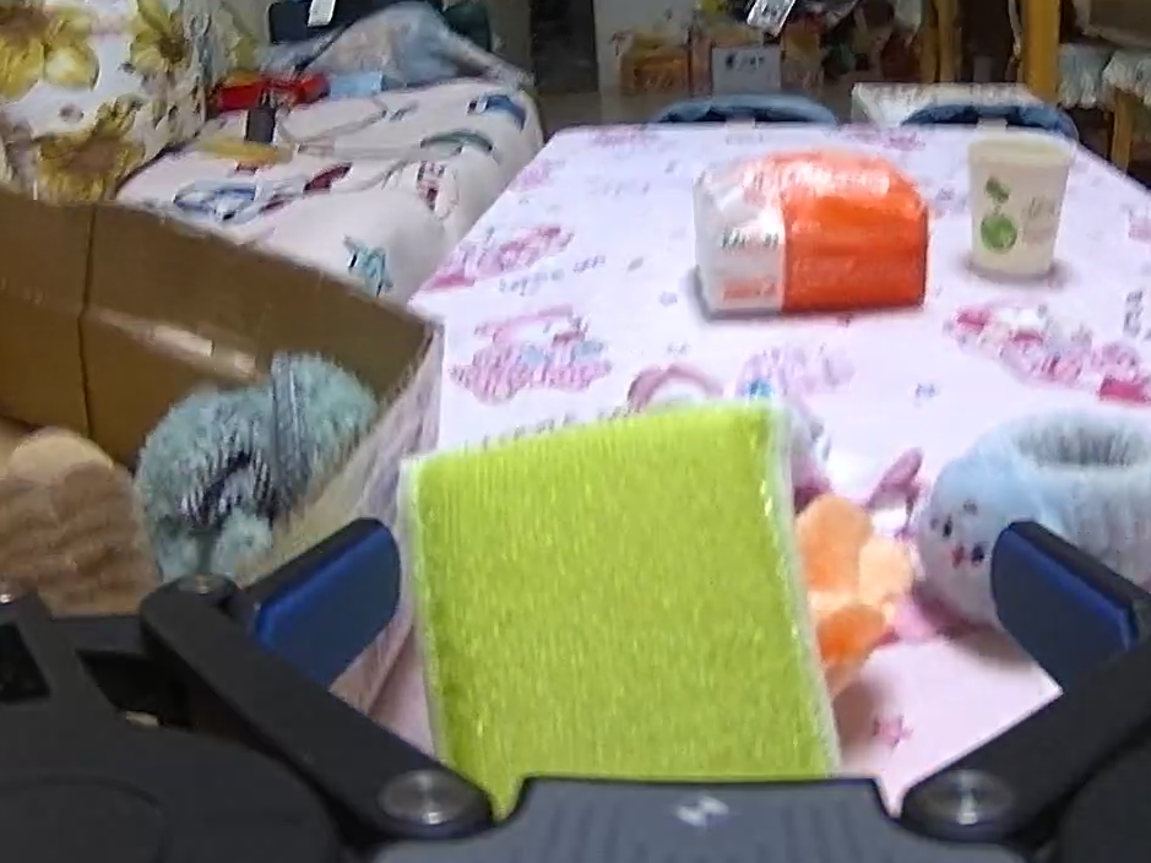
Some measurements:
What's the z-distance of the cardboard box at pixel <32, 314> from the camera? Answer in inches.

9.4 inches

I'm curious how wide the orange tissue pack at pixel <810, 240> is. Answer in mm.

118 millimeters

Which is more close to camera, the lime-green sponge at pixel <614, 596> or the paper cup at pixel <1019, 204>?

the lime-green sponge

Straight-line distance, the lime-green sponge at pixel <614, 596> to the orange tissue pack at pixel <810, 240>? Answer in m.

0.295 meters

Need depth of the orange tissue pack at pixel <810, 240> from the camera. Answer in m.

0.438 meters

